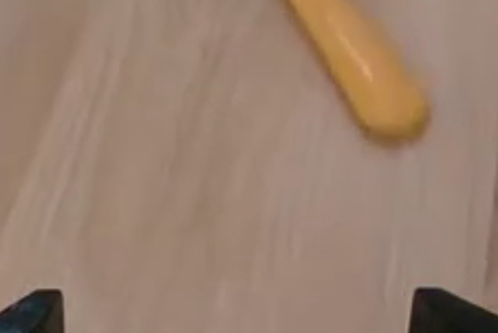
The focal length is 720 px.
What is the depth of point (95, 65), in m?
0.245
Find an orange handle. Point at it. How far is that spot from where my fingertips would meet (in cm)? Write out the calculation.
Where the fingertips would meet: at (230, 329), depth ≈ 11.0 cm
Orange handle: at (386, 98), depth ≈ 19.9 cm
Forward = object depth - fingertip depth = 19.9 - 11.0 = 8.9 cm
Right of the fingertips ≈ 5.2 cm
Down from the fingertips ≈ -4.9 cm
Total distance = sqrt(forward^2 + right^2 + down^2) = sqrt(8.9^2 + 5.2^2 + (-4.9)^2) = 11.4 cm
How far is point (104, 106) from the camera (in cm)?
23.5
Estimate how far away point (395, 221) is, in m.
0.189
